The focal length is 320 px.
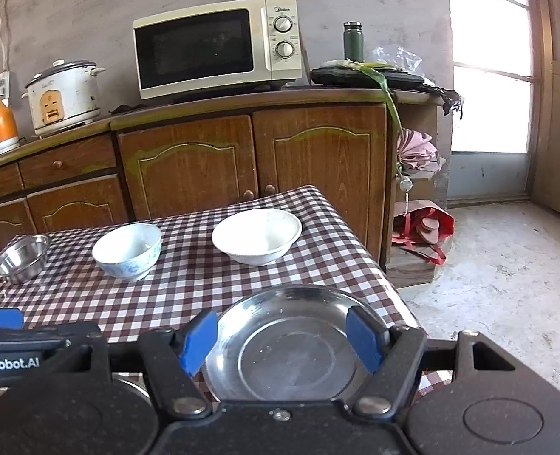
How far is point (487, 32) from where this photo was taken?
126.0 cm

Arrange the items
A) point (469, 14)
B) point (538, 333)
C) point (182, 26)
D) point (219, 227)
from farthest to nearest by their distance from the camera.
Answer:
1. point (469, 14)
2. point (538, 333)
3. point (182, 26)
4. point (219, 227)

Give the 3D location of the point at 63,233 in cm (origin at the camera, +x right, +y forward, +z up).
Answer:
(-58.6, 71.1, -1.3)

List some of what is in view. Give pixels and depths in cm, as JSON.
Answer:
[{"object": "concrete floor", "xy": [526, 280], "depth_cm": 100.8}, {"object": "red bag", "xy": [424, 229], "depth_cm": 112.3}]

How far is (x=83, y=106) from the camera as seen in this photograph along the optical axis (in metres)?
0.845

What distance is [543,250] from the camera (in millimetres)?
1172

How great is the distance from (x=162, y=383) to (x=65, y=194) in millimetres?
978

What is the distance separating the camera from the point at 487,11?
3.928ft

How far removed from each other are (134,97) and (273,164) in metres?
0.750

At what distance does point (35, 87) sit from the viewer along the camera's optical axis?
723 millimetres

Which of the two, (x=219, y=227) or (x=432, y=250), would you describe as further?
(x=432, y=250)

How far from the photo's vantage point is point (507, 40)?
50.45 inches

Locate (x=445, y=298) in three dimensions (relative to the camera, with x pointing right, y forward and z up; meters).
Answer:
(0.594, 1.006, -0.253)

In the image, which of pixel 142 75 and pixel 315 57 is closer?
pixel 142 75

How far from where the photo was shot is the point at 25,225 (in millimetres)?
807

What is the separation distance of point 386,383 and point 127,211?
927 mm

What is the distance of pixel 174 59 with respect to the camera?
2.446 feet

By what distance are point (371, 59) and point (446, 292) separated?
895mm
